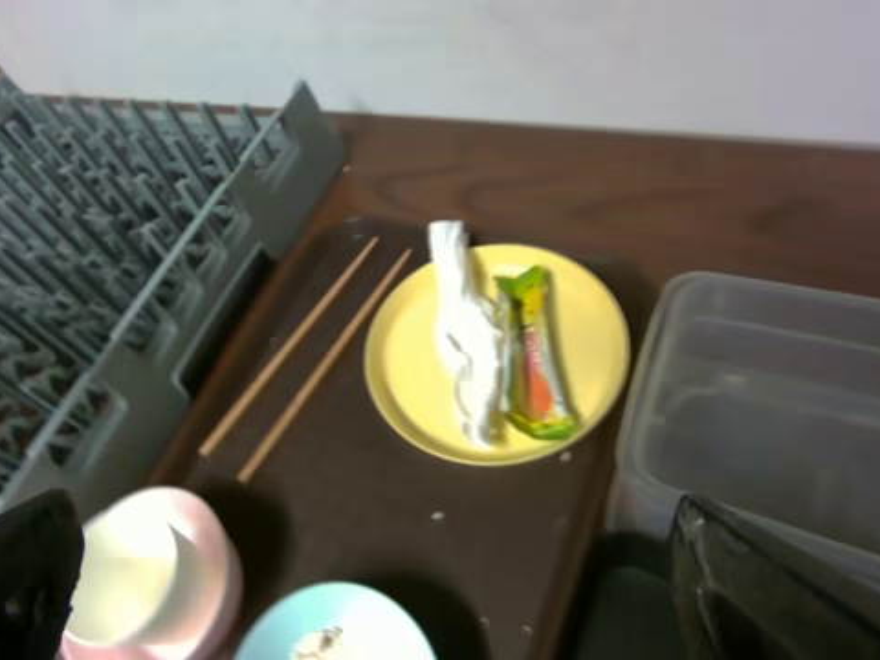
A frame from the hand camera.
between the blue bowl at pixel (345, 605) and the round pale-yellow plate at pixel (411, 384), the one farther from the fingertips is the round pale-yellow plate.
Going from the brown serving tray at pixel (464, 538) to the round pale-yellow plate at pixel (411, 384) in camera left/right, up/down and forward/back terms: 1.1 inches left, 3.6 inches up and 2.7 inches forward.
